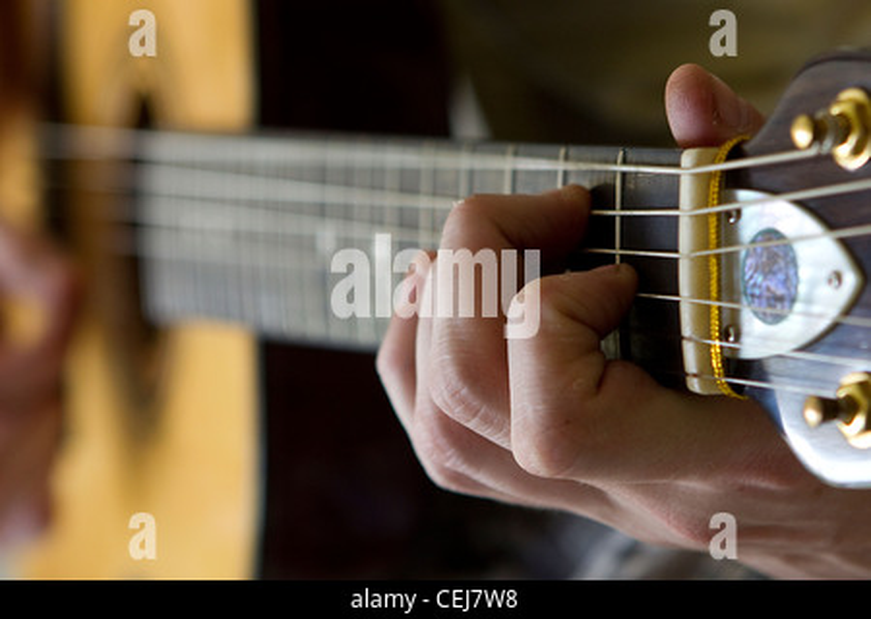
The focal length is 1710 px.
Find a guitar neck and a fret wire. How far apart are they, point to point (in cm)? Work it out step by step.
Guitar neck: pixel (362, 206), depth ≈ 47.8 cm
Fret wire: pixel (618, 207), depth ≈ 36.3 cm
Gap across the image ≈ 6.0 cm
Depth gap = 47.8 - 36.3 = 11.5 cm
Straight-line distance = sqrt(gap across the image^2 + depth gap^2) = sqrt(6.0^2 + 11.5^2) = 13.0 cm
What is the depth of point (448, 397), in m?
0.363
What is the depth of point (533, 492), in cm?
39.6
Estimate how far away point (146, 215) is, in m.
0.593
